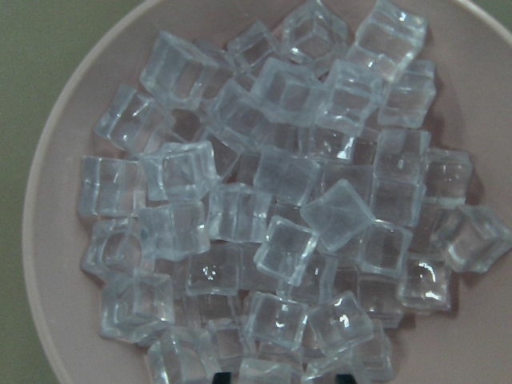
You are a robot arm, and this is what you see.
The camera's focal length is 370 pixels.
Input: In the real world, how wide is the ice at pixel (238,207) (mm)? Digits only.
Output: 25
